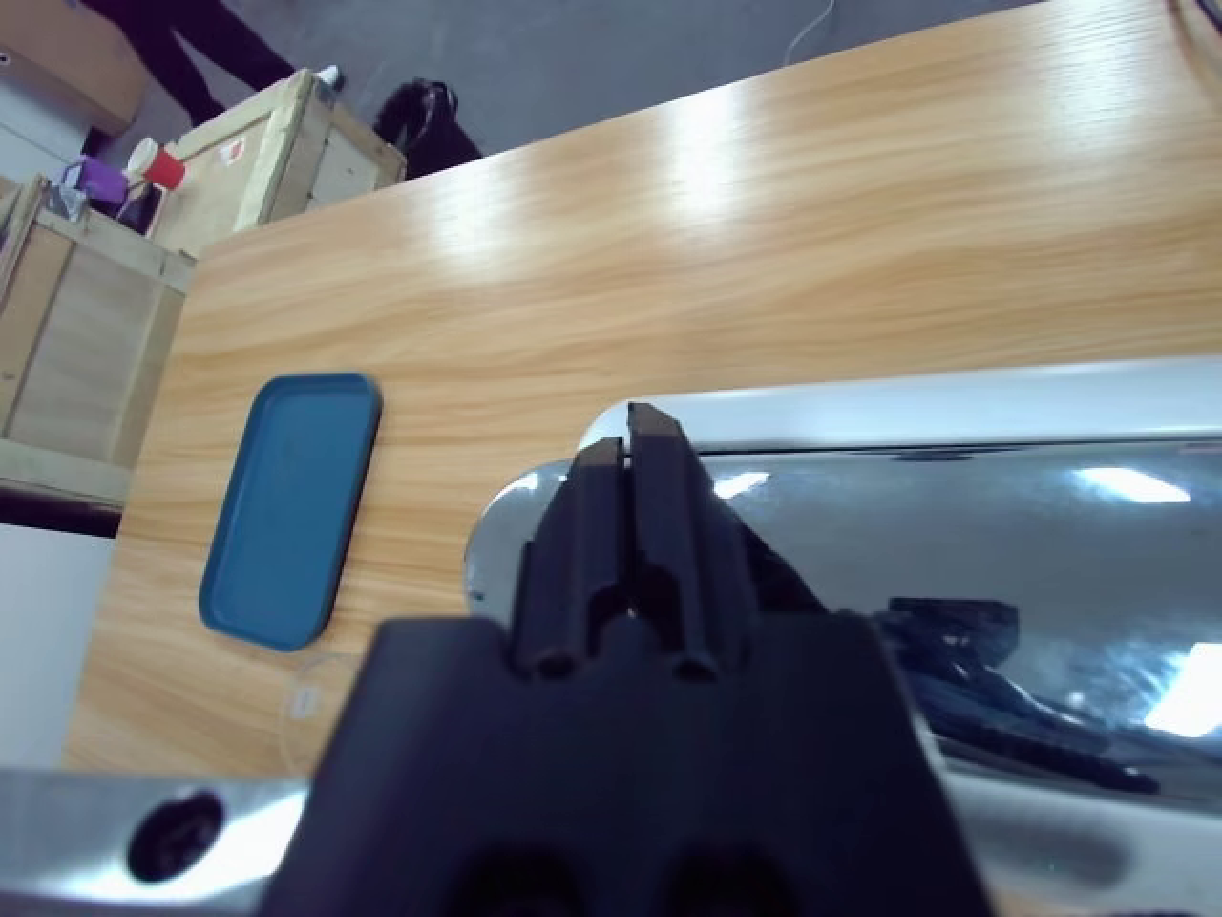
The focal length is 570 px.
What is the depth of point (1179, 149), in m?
0.268
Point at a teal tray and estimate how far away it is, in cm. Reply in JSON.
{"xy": [296, 501], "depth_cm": 47.3}
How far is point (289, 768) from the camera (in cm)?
41.7
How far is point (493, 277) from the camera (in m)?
0.438
